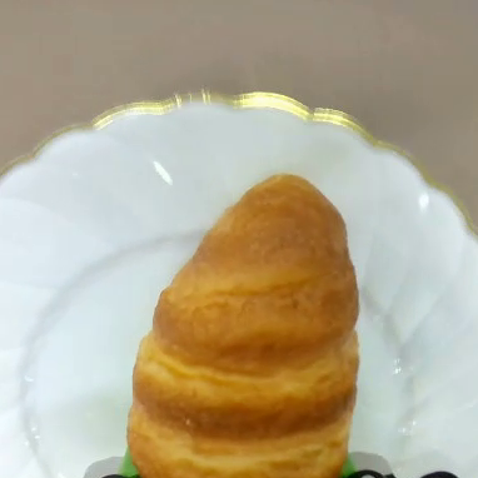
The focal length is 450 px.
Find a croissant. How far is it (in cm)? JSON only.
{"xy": [250, 371], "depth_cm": 9.7}
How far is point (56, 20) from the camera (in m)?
0.115
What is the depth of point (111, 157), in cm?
11.7
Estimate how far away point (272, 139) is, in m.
0.113
